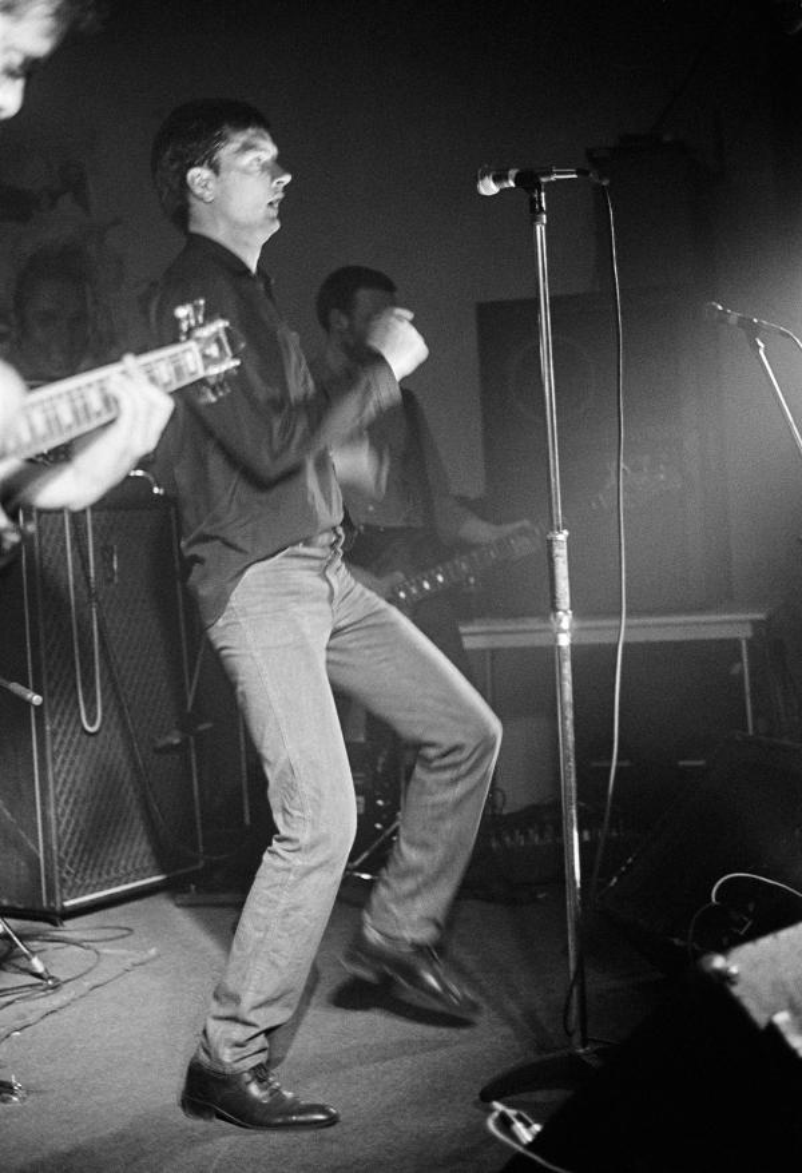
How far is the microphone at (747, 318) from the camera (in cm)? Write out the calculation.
Opposite edges: (706, 307), (791, 336)
Real size parallel to the image plane ≈ 20.0 cm
Apparent size = √((791 − 706)² + (336 − 307)²) = 90 px
Focal length ≈ 1260 px
Depth = focal length × real size / apparent size = 1260 × 20.0 / 90 = 280.0 cm
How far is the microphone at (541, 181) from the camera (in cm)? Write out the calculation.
Opposite edges: (476, 186), (592, 173)
Real size parallel to the image plane ≈ 21.5 cm
Apparent size = √((592 − 476)² + (186 − 173)²) = 117 px
Depth = focal length × real size / apparent size = 1260 × 21.5 / 117 = 231.5 cm
